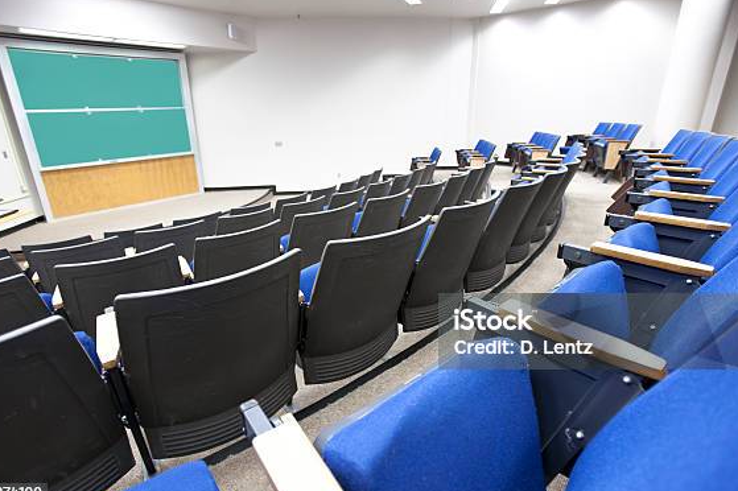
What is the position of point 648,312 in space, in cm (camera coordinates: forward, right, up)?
(129, 100, -24)

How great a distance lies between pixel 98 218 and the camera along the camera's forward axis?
6903mm

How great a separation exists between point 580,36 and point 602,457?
33.9ft

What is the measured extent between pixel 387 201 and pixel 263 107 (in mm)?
7426

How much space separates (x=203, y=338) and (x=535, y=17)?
34.5ft

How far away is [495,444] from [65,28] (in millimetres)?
8066

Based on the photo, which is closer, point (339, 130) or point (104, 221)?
point (104, 221)

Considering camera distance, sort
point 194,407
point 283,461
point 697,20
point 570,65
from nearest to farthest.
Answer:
1. point 283,461
2. point 194,407
3. point 697,20
4. point 570,65

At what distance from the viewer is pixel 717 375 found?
18.0 inches

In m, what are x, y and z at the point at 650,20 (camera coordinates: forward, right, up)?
(7.48, 5.88, 4.72)

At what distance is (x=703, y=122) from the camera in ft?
23.6

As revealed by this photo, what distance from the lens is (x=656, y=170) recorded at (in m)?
3.28

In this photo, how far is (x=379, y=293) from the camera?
1488 mm

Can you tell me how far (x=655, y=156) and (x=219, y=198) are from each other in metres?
8.03

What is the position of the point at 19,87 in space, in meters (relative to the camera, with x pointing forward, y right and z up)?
(5.86, -5.83, 2.63)

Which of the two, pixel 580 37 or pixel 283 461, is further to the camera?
pixel 580 37

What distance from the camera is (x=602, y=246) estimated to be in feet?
4.26

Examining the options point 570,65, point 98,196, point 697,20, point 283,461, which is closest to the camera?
point 283,461

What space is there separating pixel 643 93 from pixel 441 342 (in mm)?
9186

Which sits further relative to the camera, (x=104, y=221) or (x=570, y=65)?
(x=570, y=65)

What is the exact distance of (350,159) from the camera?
952 cm

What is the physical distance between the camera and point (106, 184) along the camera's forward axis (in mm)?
7272

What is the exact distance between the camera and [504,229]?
214cm
